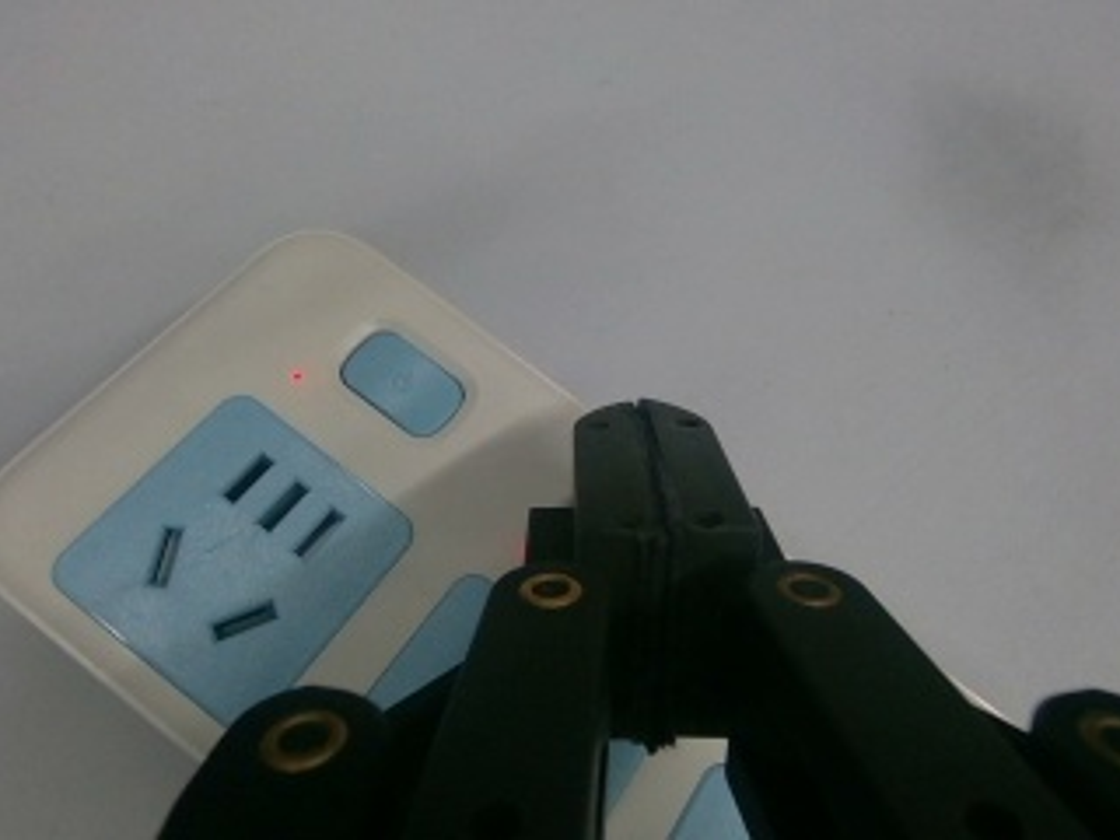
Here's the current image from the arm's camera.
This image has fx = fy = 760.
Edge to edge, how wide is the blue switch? 0.4 inches.
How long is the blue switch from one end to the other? 0.7 inches.
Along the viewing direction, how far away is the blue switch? 4.5 inches.
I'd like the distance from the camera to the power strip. 4.0 inches.
